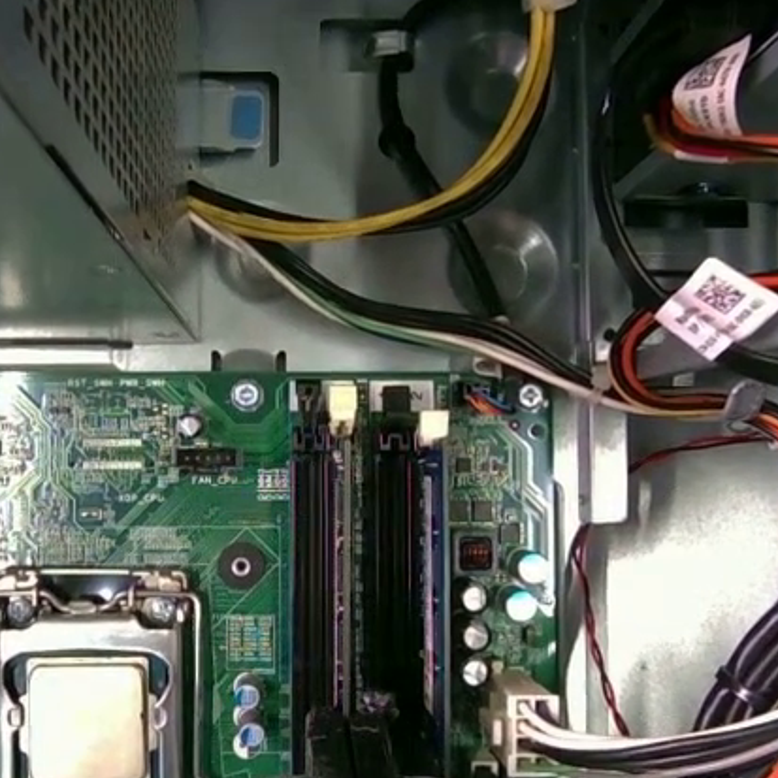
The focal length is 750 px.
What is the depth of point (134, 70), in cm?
12.1
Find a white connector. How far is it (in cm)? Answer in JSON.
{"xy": [513, 692], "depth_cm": 17.1}
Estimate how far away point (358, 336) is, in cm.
20.1
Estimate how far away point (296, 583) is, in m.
0.188
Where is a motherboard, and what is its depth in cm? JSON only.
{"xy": [10, 607], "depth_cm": 18.7}
